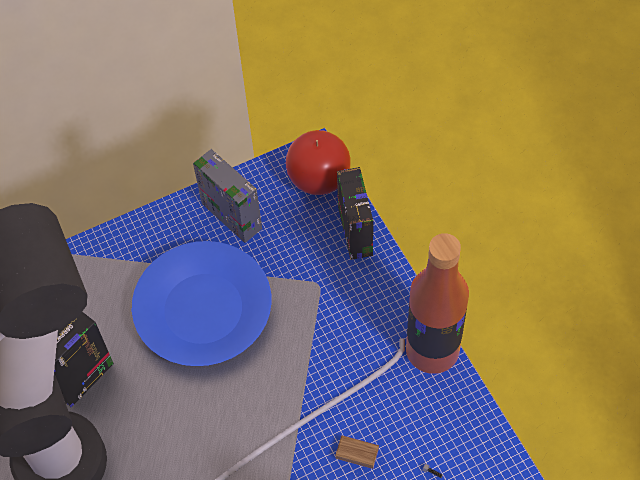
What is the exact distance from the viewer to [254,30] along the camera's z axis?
236.2 cm

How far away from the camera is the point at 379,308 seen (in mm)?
1371

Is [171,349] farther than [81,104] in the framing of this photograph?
No

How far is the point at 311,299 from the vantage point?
1.378 metres

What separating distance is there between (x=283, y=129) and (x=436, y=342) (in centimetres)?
104.8

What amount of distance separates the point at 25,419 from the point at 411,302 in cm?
39.9

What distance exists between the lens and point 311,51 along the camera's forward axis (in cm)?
233.1

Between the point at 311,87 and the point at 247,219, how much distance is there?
37.19 inches

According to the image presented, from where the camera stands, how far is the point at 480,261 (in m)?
2.087

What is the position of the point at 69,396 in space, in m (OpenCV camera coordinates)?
(-0.272, 0.170, 1.300)

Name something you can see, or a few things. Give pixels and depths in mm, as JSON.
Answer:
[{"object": "box", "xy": [228, 195], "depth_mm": 1349}, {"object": "plate", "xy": [201, 303], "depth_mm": 1375}]

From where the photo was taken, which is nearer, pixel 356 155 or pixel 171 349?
pixel 171 349

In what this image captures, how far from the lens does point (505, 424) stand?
1297 mm

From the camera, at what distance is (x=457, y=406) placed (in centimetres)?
130.9

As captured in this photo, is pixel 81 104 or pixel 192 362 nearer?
pixel 192 362

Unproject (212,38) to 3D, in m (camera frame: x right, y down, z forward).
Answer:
(-0.159, -0.298, 1.776)

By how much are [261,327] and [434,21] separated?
118.4cm

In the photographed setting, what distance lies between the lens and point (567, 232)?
83.11 inches
